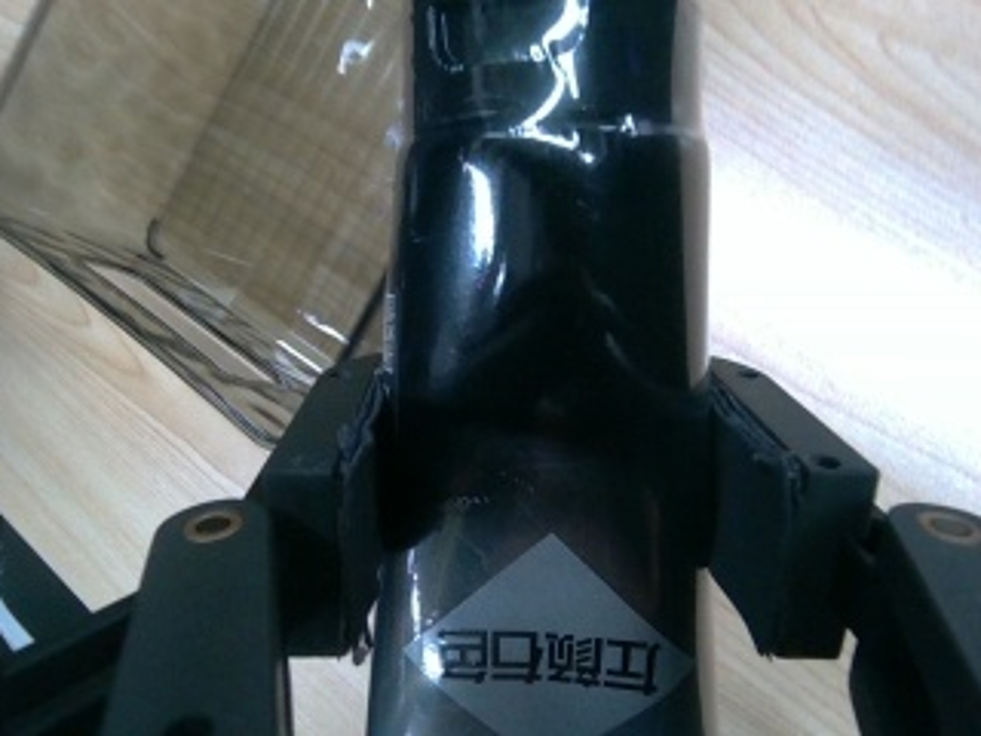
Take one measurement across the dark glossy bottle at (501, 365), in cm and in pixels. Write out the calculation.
Real size ≈ 4.0 cm
Edge pixels: (388, 361), (704, 373)
Size in pixels = √((704 − 388)² + (373 − 361)²) = 316 px
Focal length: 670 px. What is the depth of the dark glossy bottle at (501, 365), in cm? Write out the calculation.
Depth = focal length × real size / size in pixels = 670 × 4.0 / 316 = 8.5 cm
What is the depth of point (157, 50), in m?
0.24
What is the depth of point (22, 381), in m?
0.30
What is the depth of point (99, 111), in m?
0.24
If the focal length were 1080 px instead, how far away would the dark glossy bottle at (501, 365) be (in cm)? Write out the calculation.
Depth = focal length × real size / size in pixels = 1080 × 4.0 / 316 = 13.7 cm
